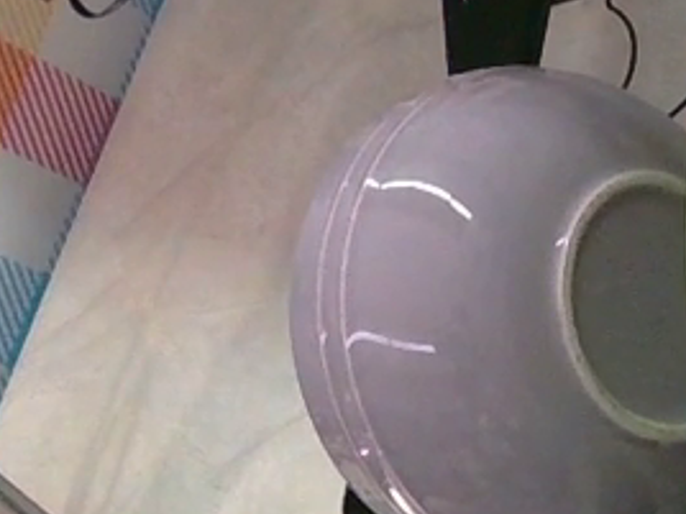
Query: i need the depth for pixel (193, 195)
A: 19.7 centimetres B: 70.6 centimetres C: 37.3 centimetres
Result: B
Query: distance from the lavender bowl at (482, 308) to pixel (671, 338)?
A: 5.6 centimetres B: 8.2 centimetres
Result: A
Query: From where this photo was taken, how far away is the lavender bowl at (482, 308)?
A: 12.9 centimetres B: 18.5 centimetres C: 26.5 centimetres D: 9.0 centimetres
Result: C
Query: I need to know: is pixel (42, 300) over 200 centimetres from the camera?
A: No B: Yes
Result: A
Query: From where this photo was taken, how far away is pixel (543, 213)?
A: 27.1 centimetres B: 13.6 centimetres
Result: A
